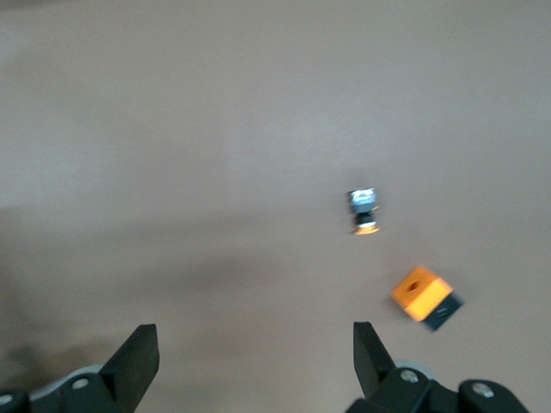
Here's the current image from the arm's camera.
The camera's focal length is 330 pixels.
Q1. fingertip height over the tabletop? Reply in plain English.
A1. I'd estimate 43.4 cm.

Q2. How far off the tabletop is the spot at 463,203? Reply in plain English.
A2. It's 0.0 cm up.

